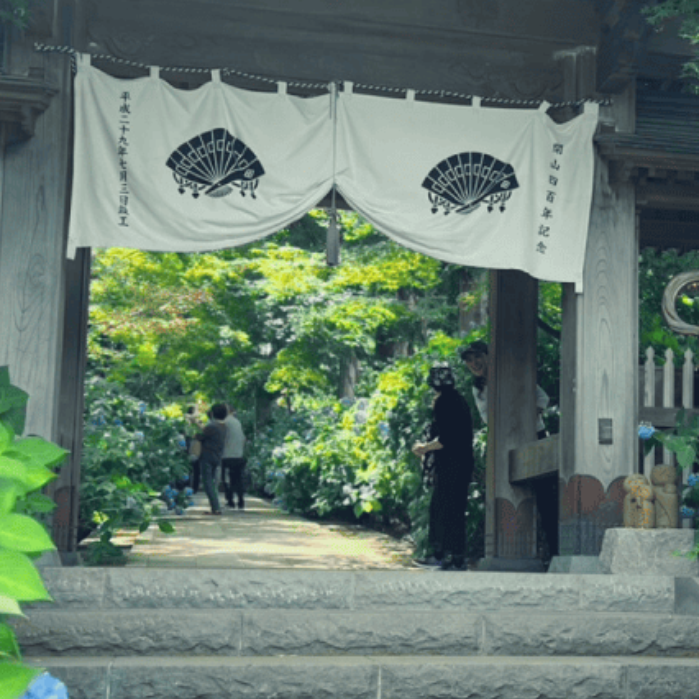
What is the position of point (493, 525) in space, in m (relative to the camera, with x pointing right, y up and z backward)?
(1.22, -1.50, -9.51)

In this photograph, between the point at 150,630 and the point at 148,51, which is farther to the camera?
the point at 148,51

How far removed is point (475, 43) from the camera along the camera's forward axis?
8.41 m

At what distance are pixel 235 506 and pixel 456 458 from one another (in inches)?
433

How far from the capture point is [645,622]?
5.71m

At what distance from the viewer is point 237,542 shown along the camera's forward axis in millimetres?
12355

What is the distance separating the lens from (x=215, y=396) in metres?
23.1

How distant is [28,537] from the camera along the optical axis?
1861 mm

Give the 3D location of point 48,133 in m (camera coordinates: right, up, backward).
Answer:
(-1.91, 1.37, -7.53)

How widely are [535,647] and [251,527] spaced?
32.7 feet

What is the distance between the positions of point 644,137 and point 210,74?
3.01m

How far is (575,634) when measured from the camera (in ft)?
18.5

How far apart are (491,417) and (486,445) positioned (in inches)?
12.3

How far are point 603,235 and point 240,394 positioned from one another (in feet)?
62.7

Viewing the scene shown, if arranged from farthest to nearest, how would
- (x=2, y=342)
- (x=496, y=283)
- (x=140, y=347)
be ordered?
1. (x=140, y=347)
2. (x=496, y=283)
3. (x=2, y=342)

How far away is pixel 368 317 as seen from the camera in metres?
15.7

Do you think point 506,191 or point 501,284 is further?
point 501,284

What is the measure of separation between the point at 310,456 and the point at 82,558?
901cm

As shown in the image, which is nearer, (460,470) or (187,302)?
(460,470)

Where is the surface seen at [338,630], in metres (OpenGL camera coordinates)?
(-0.05, -1.38, -5.55)

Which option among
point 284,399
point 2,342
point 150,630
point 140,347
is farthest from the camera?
point 284,399

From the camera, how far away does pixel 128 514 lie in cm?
1004

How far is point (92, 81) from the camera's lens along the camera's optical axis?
761 centimetres
